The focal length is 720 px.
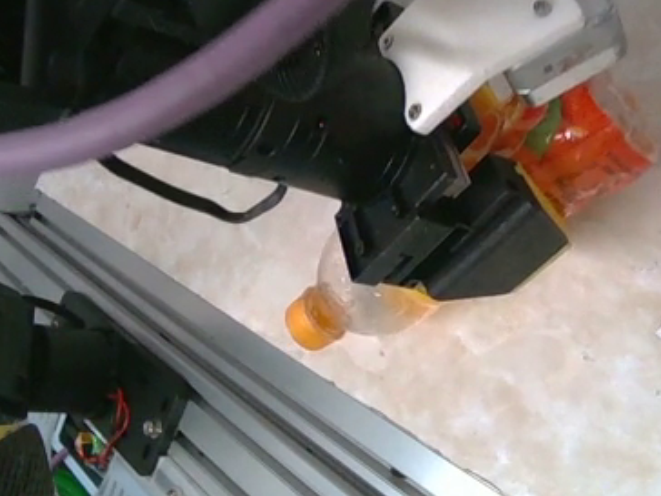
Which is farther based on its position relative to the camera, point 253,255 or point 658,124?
point 253,255

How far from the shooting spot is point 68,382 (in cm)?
52.8

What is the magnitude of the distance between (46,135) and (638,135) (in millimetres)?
232

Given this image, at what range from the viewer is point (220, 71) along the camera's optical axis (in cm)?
12.9

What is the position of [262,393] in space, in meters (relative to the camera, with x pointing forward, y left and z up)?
(0.474, 0.043, -0.093)

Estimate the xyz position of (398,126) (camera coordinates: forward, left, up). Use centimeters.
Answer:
(24.9, -2.4, 4.3)

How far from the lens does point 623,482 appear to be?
11.95 inches

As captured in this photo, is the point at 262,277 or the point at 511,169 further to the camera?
the point at 262,277

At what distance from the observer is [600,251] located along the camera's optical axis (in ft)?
1.082

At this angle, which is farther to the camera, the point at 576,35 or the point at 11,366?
the point at 11,366

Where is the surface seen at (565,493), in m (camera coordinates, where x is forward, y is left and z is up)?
(0.320, -0.106, -0.110)

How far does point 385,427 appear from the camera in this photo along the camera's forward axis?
1.307 feet

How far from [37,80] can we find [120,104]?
0.246 feet

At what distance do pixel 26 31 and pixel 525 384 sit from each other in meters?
0.262

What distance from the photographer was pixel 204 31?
0.604ft

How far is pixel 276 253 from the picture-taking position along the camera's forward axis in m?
0.484

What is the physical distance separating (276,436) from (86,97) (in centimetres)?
30.3

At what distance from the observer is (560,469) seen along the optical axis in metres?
0.323

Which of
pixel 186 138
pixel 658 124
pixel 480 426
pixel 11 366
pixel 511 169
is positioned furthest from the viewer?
pixel 11 366

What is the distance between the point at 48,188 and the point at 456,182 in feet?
1.955

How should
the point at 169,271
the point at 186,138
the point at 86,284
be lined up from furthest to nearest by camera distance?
the point at 86,284 → the point at 169,271 → the point at 186,138

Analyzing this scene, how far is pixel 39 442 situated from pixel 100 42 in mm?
124

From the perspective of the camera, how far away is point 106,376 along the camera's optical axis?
548 millimetres
